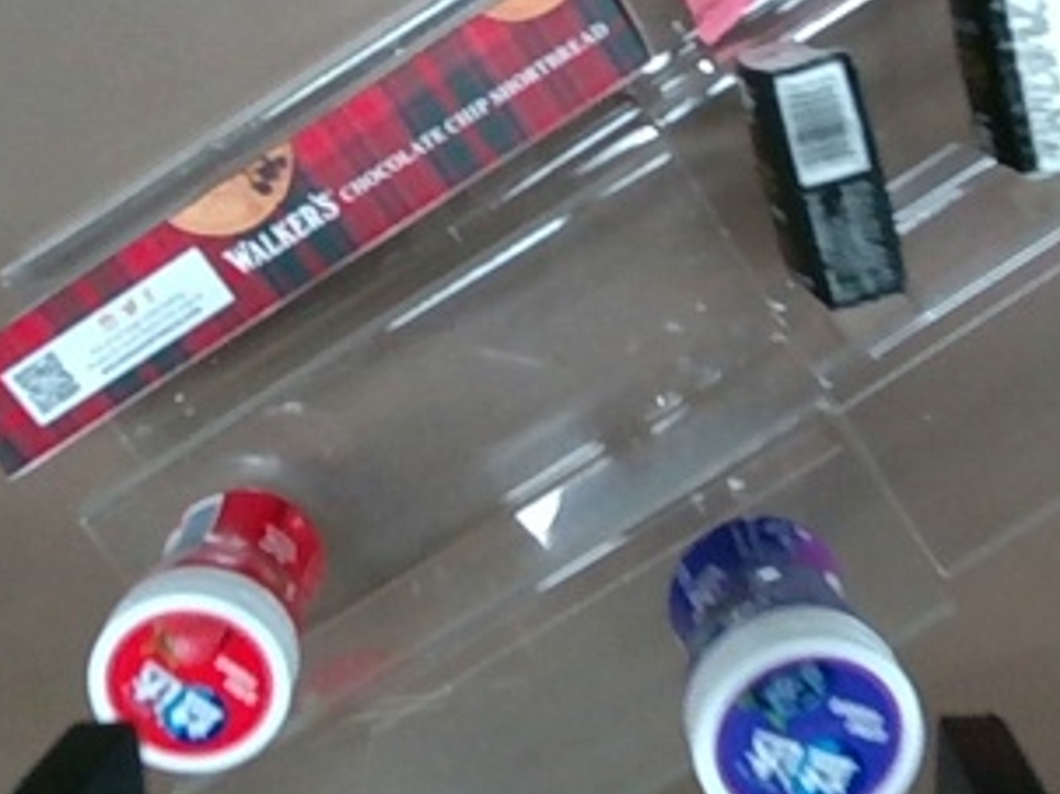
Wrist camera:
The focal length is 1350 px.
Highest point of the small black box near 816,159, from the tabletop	14.5 centimetres.
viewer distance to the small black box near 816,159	37.9 centimetres.
